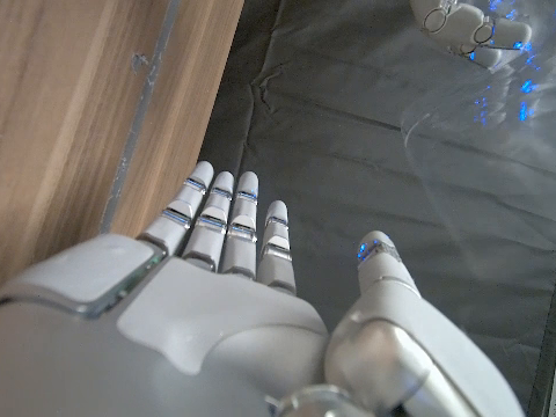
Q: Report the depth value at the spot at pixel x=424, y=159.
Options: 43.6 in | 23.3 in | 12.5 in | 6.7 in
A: 23.3 in
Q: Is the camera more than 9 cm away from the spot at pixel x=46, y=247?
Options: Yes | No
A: Yes
